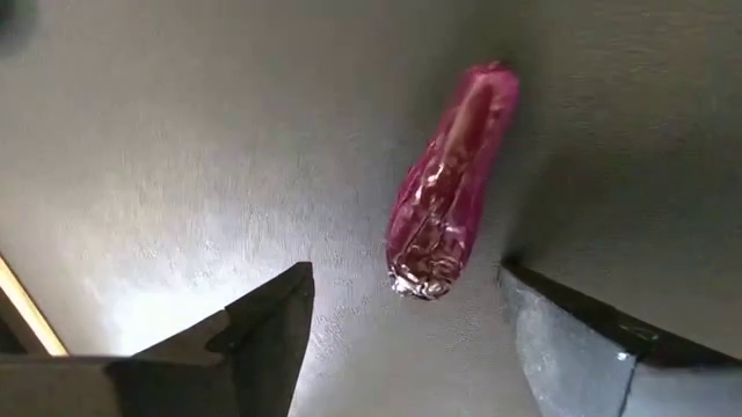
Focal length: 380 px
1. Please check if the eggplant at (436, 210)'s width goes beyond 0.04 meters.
no
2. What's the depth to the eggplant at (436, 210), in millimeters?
83
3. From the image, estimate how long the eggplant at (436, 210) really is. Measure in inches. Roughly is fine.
2
